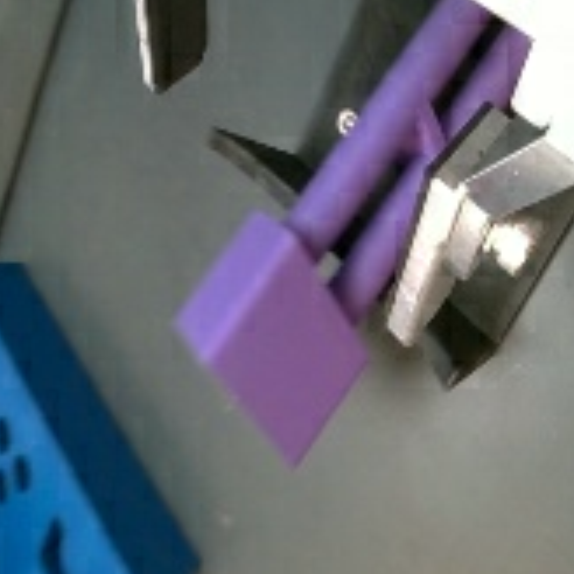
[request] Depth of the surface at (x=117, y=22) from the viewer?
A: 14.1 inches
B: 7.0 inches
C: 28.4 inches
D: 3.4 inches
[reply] A
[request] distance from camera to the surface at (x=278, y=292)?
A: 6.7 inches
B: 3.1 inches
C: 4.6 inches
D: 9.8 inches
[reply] A
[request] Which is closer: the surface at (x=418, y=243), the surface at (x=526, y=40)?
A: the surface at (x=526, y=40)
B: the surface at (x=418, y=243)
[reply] B
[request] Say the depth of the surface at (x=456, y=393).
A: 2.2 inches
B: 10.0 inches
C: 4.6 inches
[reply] B
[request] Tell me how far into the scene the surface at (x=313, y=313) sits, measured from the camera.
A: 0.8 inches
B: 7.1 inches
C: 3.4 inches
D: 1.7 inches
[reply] B
